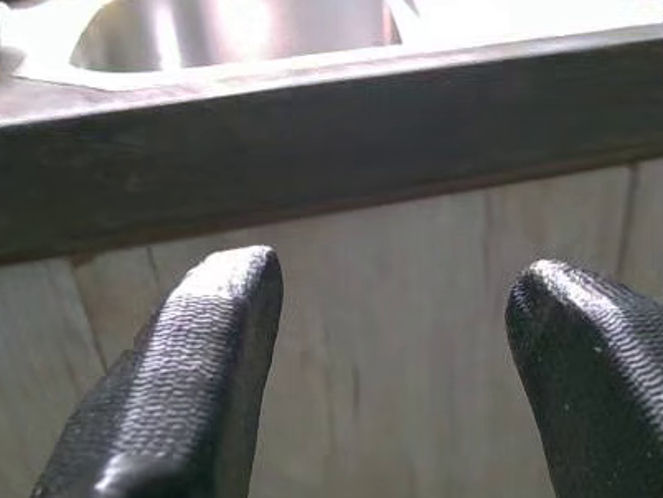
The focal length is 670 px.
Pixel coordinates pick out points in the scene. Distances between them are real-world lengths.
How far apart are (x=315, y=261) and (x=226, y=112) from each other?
122 millimetres

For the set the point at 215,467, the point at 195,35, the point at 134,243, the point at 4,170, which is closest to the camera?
the point at 215,467

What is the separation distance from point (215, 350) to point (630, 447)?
0.140 ft

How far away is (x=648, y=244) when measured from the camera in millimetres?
489

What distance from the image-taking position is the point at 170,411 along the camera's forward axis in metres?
0.062

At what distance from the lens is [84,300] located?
42.6 cm

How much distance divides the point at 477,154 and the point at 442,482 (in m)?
0.318

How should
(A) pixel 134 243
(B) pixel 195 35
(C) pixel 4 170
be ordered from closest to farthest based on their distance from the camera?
(C) pixel 4 170 → (A) pixel 134 243 → (B) pixel 195 35

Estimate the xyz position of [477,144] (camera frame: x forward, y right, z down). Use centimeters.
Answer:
(40.0, 8.8, -6.3)

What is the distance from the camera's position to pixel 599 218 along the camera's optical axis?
18.36 inches

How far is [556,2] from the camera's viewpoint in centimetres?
57.3

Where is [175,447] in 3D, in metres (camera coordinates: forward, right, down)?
(0.059, -0.014, 0.017)

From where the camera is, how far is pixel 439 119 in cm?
38.6

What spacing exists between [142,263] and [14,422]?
0.157 meters

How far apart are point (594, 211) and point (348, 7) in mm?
479

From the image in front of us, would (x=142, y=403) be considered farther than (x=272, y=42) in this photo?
No

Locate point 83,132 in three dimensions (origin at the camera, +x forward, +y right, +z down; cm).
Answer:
(35.4, -13.1, -6.2)

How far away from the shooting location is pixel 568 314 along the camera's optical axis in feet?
0.267

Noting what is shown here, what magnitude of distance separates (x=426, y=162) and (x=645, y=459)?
0.346 meters

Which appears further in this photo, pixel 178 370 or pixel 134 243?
pixel 134 243

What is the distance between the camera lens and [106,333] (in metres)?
0.442

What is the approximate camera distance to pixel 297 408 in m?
0.509

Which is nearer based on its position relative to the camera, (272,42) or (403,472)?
(403,472)
